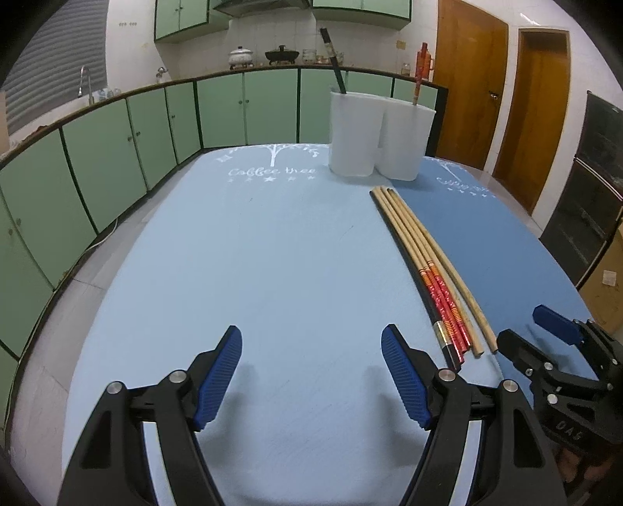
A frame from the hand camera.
measured depth of the counter at [273, 272]: 19 centimetres
distance from camera to point [392, 246]: 22 centimetres
depth to point [360, 196]: 29 centimetres
depth reading for point [466, 115]: 178 centimetres
3D distance between point [392, 246] and point [360, 196]: 10 centimetres
